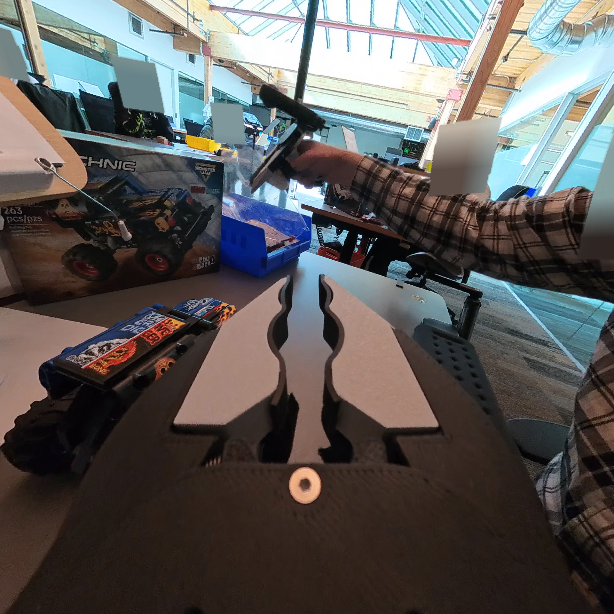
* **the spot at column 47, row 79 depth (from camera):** 4.31 m
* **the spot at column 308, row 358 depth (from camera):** 0.34 m
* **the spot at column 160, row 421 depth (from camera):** 0.06 m
